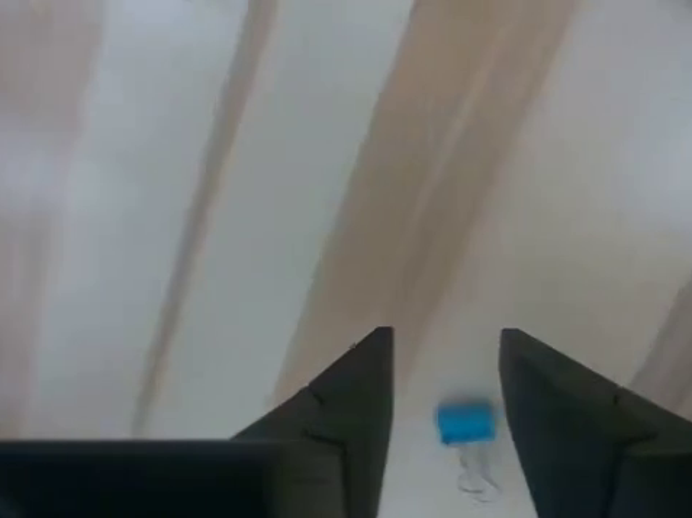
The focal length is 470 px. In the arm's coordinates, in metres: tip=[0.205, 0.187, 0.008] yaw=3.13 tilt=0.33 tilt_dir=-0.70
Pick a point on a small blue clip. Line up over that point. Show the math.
Small blue clip: pixel (463, 422)
Spot straight below the gripper: (461, 320)
Error right in the picture ~ 0.001 m
Error up in the picture ~ -0.029 m
Picture right, in the arm's axes = (cos(yaw), sin(yaw)) = (cos(3.13), sin(3.13)) = (-1.000, 0.012)
Picture up, in the arm's axes = (-sin(yaw), cos(yaw)) = (-0.012, -1.000)
Move = error right * picture right + error up * picture up = 0.001 * (-1.000, 0.012) + (-0.029) * (-0.012, -1.000) = (-0.001, 0.029) m
Goal = tip + move = (0.205, 0.187) + (-0.001, 0.029) = (0.204, 0.216) m
Distance to move = sqrt((-0.001)**2 + 0.029**2) = 0.029 m
Lined up before the move (within 0.02 m)? 0.029 >= 0.02, so no
